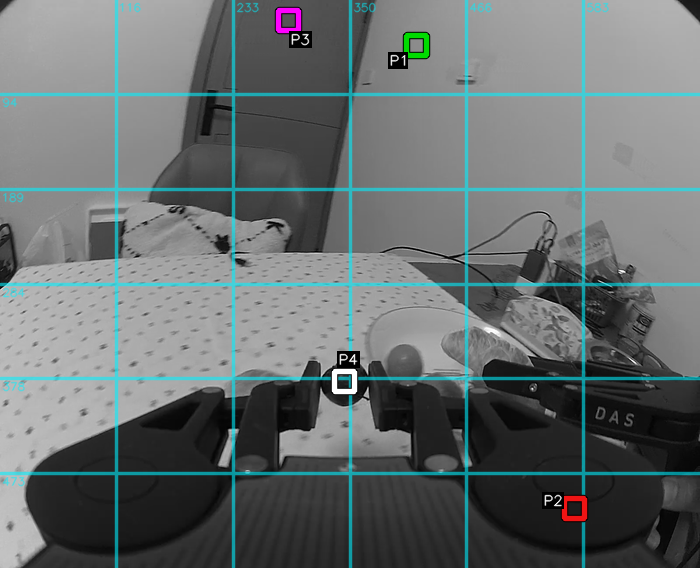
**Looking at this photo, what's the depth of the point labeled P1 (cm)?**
115.2 cm

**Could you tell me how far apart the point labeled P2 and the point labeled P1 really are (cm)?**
164.1 cm

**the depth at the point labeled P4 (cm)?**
13.4 cm

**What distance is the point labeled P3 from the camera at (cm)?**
123.7 cm

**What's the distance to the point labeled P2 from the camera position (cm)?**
3.8 cm

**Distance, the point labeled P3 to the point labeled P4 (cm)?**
185.3 cm

